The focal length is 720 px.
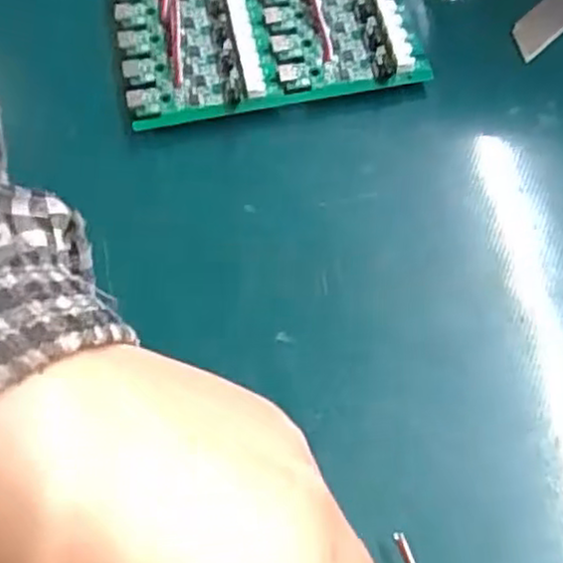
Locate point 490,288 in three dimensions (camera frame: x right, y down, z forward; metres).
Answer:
(0.078, 0.003, 0.267)

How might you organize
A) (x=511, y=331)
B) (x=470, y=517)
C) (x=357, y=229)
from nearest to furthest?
(x=470, y=517) → (x=511, y=331) → (x=357, y=229)

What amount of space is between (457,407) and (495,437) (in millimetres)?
16

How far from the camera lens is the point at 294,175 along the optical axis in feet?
0.973

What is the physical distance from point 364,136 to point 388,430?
12.2cm

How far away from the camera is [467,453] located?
0.244 meters

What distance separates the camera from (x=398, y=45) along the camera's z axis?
305mm

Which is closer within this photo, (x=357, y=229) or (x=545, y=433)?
(x=545, y=433)

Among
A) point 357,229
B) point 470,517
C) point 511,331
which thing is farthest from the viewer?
point 357,229

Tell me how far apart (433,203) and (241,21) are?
11.5cm

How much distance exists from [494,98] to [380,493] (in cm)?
16.9

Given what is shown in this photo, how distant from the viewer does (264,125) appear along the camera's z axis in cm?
30.2

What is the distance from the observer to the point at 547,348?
0.845ft

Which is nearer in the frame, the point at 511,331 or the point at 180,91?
the point at 511,331

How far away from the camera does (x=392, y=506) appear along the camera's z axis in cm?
23.9

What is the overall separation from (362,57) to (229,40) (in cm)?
5.6

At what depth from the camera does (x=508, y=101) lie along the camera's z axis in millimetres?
305

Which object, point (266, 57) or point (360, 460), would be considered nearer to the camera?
point (360, 460)

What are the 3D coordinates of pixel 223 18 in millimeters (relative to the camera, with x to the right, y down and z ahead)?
(-25, -113, 316)

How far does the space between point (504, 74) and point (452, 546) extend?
0.196 meters

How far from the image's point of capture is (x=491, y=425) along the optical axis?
247 mm

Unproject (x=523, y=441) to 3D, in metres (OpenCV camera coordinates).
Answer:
(0.083, 0.055, 0.244)

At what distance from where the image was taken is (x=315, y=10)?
0.318 metres
